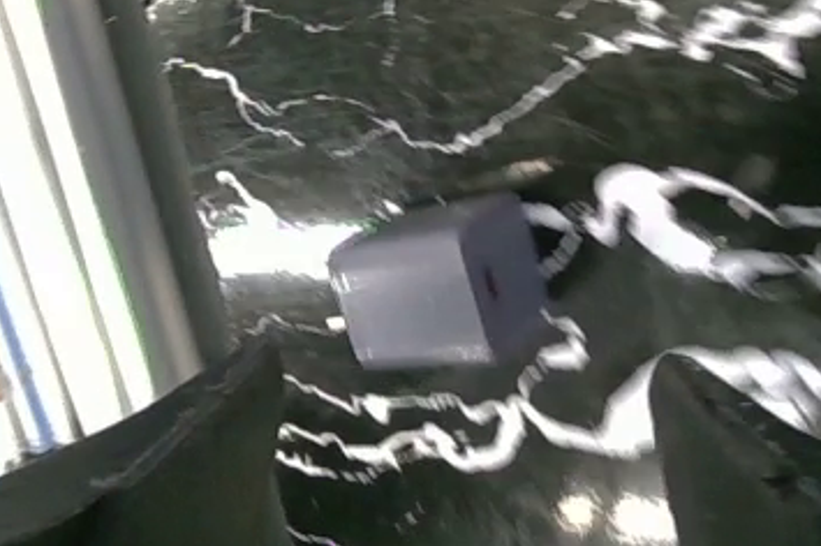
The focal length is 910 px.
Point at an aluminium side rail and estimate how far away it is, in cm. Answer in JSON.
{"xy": [132, 165], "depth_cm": 25.1}
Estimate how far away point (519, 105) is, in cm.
18.2
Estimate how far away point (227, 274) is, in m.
0.241
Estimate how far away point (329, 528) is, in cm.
25.8
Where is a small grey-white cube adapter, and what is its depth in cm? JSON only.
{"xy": [442, 283], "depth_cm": 17.1}
